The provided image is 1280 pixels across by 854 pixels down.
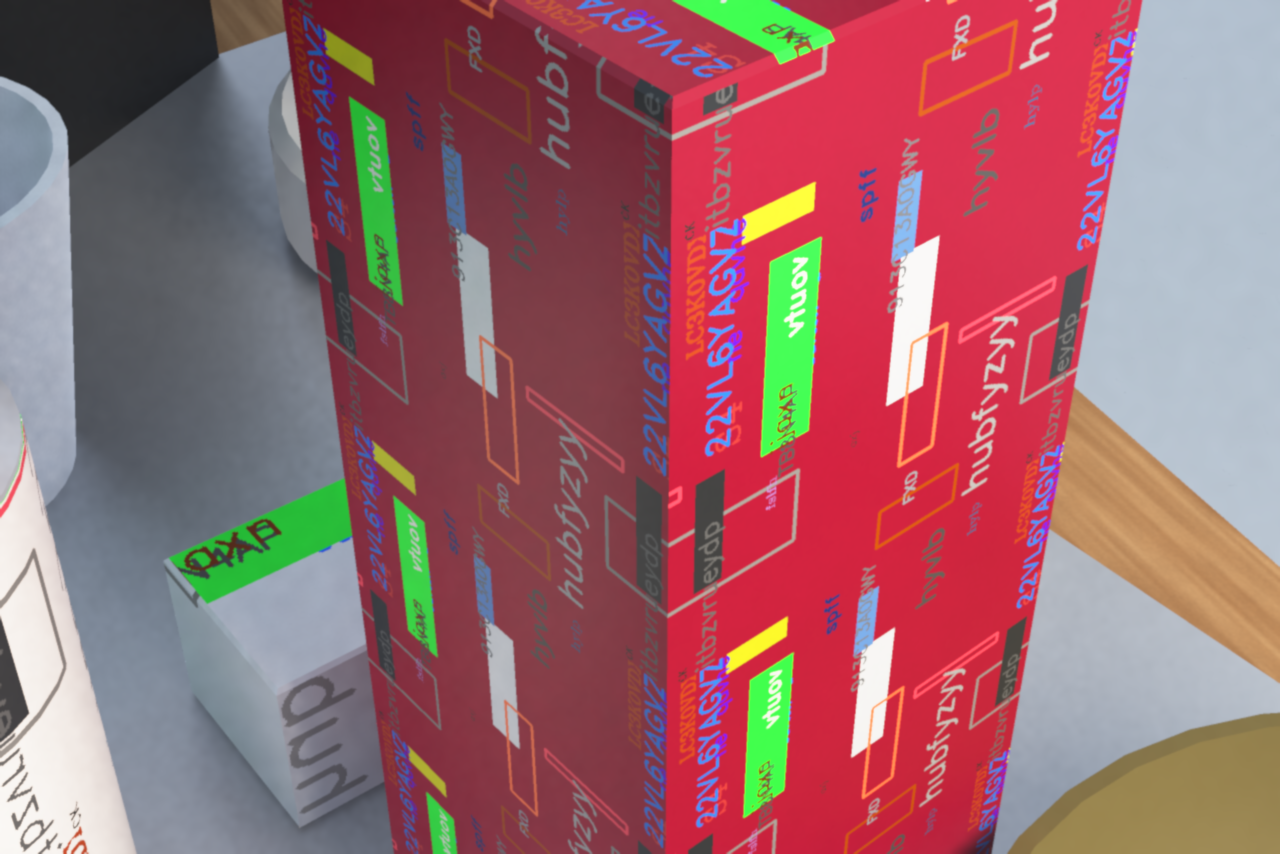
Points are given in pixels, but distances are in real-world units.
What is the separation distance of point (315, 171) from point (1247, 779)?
7.39 inches

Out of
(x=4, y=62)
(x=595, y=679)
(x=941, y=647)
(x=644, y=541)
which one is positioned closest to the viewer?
(x=644, y=541)

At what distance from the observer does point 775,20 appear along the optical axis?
0.185m

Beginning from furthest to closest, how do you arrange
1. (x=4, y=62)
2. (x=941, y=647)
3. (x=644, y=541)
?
(x=4, y=62), (x=941, y=647), (x=644, y=541)

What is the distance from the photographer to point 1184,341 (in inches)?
78.92

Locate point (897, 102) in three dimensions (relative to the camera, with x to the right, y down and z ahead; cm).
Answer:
(2.6, -3.3, 19.5)

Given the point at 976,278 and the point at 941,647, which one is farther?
the point at 941,647

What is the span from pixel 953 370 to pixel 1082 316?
2.5cm

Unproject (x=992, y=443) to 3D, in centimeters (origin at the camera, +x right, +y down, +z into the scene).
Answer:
(4.5, 0.2, 24.3)

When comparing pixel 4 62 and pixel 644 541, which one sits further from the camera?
pixel 4 62

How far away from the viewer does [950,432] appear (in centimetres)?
23.5

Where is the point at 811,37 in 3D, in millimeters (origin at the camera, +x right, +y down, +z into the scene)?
(16, -37, 182)

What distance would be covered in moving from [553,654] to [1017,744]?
0.158 metres

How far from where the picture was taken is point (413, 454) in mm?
248

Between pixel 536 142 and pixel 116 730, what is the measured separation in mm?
221

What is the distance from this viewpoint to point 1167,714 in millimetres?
376

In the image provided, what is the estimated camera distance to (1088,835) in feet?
1.006

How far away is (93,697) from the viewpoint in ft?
0.963

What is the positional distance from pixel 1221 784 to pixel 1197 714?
0.060 m

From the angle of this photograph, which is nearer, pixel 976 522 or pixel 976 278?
pixel 976 278

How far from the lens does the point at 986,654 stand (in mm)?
273

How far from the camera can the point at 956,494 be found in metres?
0.244

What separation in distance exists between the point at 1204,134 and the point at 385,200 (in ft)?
7.423
